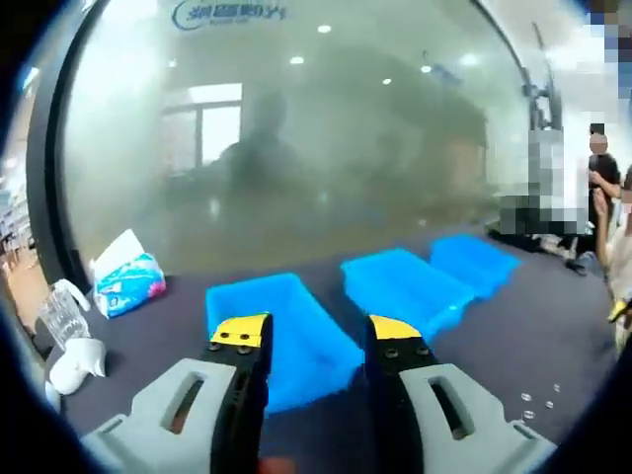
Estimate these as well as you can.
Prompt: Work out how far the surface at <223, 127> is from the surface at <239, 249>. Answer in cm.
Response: Approximately 23 cm.

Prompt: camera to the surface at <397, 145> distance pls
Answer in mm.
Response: Approximately 456 mm.

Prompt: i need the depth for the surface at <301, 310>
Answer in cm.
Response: Approximately 22 cm.

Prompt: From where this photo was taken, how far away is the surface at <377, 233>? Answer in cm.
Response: Approximately 52 cm.

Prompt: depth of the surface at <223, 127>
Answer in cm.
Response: Approximately 30 cm.

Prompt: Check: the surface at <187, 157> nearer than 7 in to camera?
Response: Nope.

